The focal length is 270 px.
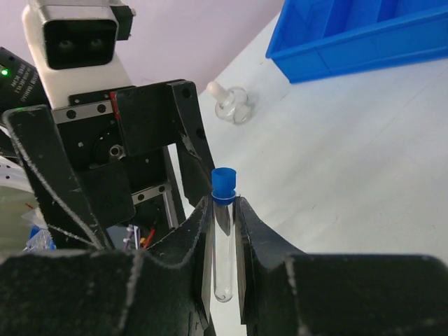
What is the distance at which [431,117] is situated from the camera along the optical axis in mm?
347

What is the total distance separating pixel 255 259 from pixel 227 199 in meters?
0.086

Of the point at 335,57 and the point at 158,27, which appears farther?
the point at 158,27

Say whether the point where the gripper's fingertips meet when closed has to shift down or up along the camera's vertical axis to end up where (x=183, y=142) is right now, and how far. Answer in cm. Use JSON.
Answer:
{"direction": "up", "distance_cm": 3.8}

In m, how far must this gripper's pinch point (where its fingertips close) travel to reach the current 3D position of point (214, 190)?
0.008

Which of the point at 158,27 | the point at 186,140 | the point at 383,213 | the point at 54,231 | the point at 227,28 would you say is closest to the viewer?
the point at 54,231

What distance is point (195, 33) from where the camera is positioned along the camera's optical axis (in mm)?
687

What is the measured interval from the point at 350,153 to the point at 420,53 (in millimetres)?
161

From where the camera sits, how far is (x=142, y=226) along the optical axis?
23.99 inches

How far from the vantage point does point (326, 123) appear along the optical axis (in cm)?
44.9

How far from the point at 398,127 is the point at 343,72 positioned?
14.3cm

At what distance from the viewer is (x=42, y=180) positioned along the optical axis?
0.154 m

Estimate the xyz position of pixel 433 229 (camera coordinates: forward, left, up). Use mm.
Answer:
(299, -228, -66)

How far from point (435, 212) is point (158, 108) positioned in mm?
316

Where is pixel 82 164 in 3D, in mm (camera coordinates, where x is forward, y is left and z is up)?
(198, 105, 4)

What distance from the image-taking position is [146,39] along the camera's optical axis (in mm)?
663

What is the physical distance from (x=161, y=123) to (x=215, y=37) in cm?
57.9

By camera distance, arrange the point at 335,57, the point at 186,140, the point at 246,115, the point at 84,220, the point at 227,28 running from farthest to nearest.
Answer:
the point at 227,28, the point at 246,115, the point at 335,57, the point at 186,140, the point at 84,220

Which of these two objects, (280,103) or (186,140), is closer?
(186,140)

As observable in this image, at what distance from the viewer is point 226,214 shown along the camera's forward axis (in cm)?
15.6

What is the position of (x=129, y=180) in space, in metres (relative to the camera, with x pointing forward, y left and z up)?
(0.227, 0.081, -0.009)

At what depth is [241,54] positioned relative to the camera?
703 mm

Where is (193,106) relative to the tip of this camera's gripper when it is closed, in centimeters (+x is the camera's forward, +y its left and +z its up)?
(6.5, 2.5, 6.6)

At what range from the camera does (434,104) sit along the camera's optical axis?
35.1 cm

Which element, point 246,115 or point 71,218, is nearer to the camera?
point 71,218

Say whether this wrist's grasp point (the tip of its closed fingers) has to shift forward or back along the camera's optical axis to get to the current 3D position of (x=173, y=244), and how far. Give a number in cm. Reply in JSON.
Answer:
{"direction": "back", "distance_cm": 6.9}

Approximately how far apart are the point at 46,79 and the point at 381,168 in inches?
14.85
